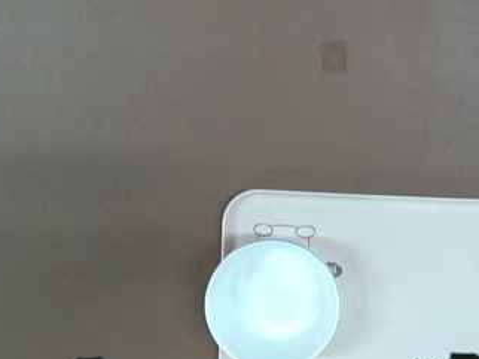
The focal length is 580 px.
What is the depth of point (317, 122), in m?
0.55
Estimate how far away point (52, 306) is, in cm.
56.8
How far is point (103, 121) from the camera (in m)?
0.55
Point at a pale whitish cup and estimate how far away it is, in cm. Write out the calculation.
Position in the image: (271, 306)
Opposite edges: (206, 305), (338, 305)
Span in pixels = 338 - 206 = 132 px
True span ~ 11.8 cm
Distance from the camera = focal length * true span / span in pixels = 580 * 11.8 / 132 = 51.8 cm
